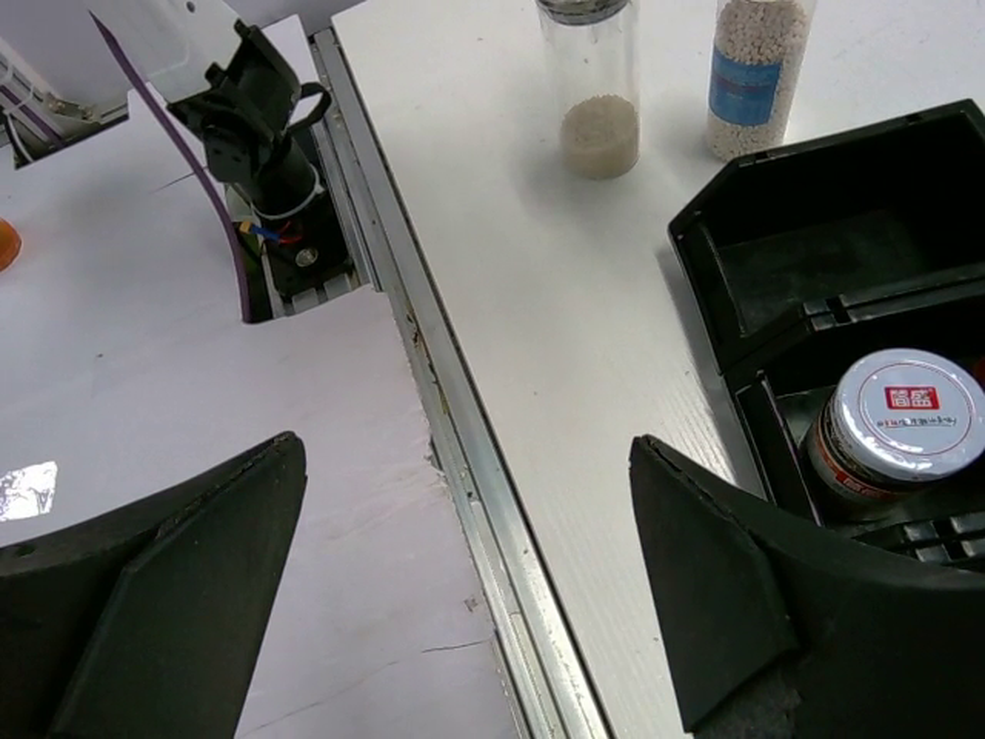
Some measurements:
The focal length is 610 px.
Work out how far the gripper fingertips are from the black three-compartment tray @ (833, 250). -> ~0.376 metres
